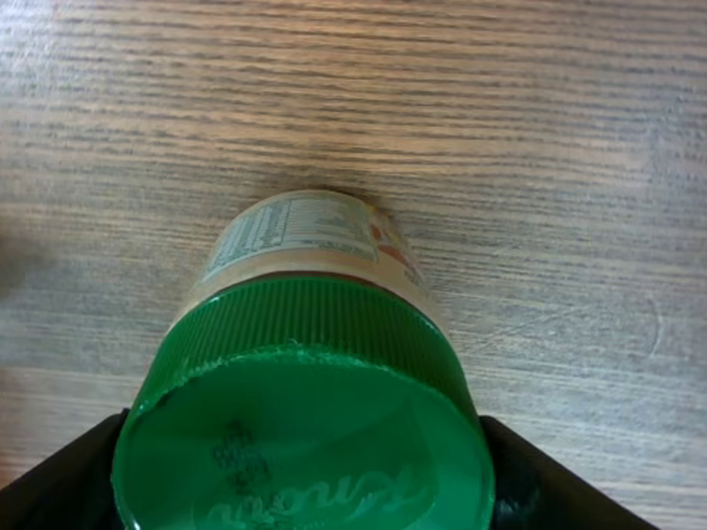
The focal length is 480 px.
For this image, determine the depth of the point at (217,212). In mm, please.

Close to 144 millimetres.

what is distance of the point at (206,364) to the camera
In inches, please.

About 2.7 inches.

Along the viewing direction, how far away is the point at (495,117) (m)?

It's roughly 0.138 metres from the lens.

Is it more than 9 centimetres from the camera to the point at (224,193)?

yes

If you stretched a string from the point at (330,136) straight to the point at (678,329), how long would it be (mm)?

134 millimetres

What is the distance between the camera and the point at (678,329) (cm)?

Close to 17.1 centimetres.

